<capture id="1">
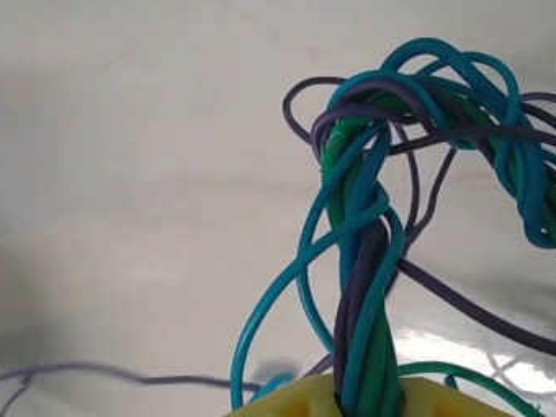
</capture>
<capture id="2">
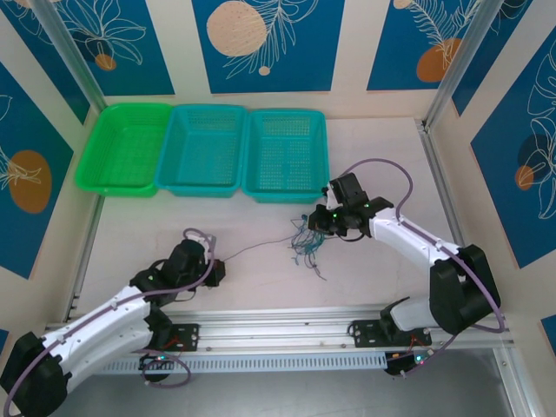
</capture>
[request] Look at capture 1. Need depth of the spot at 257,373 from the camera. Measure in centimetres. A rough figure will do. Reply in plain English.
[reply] 25 cm.
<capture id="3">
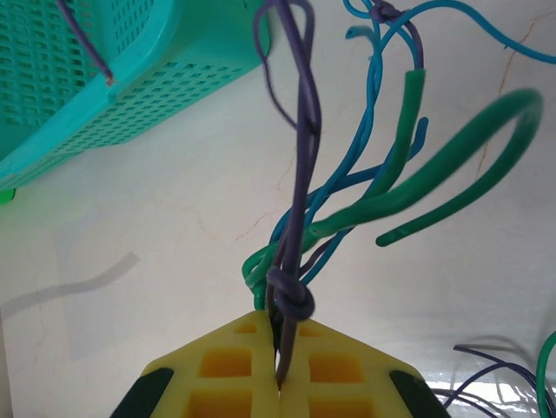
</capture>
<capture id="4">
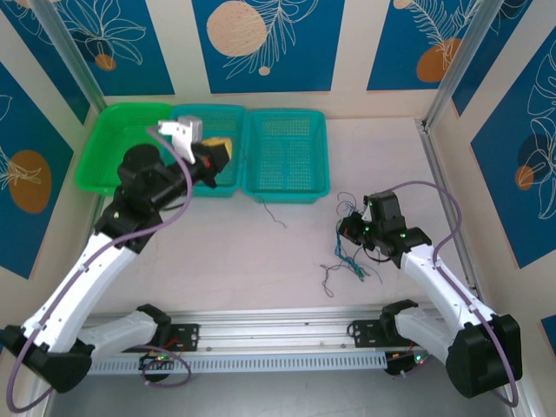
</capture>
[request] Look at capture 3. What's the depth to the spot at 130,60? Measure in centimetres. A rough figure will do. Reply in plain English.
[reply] 14 cm, roughly.
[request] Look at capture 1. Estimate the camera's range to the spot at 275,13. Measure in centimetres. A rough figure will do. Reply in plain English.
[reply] Close to 21 cm.
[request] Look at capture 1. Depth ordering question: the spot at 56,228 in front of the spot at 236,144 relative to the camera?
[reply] No
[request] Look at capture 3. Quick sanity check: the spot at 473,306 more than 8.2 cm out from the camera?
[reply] Yes
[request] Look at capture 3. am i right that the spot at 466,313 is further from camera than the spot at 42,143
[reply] No
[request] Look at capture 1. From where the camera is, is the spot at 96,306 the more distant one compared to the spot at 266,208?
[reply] Yes
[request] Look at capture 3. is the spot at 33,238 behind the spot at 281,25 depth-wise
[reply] Yes
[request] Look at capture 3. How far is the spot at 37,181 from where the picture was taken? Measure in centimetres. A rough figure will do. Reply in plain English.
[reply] The camera is 48 cm from the spot at 37,181.
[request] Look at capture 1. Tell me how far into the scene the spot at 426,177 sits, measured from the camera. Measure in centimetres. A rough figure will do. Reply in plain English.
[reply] The camera is 19 cm from the spot at 426,177.
